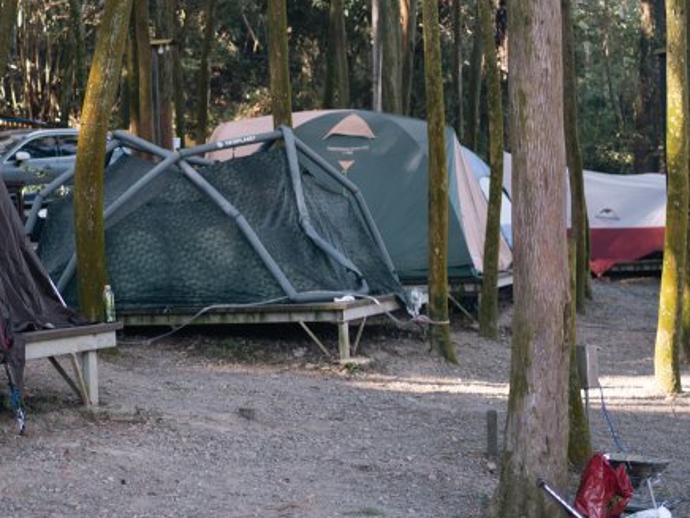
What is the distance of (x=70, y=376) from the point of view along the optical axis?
33.7 feet

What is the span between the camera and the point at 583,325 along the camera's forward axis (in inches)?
769

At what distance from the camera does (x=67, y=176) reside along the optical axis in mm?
15061

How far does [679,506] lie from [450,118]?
66.7ft

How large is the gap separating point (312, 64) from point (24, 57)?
859 centimetres

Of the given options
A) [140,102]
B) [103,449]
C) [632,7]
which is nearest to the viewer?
[103,449]

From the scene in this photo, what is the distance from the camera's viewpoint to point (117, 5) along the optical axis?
1093cm

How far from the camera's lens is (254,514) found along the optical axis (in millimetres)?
7552

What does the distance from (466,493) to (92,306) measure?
4.04 metres

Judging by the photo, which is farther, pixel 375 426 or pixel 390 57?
pixel 390 57

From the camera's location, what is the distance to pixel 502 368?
14.3 metres

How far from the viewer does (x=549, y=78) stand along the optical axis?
7.82m

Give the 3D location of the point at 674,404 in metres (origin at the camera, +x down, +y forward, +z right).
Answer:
(1.25, 12.58, 2.86)

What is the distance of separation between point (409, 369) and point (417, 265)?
4.13 m

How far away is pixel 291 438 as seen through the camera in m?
9.66

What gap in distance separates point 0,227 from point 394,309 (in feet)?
22.4

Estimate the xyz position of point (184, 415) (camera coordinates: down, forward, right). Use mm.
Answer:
(1066, 9771, -1098)

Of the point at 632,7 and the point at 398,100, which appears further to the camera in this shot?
the point at 632,7

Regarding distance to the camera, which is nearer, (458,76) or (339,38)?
(339,38)

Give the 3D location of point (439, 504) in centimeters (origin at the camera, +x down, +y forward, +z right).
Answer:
(139, 825, 53)

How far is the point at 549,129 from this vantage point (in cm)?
780

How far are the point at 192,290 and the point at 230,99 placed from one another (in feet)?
84.5

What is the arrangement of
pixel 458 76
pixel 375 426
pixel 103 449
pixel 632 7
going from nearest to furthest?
pixel 103 449
pixel 375 426
pixel 458 76
pixel 632 7
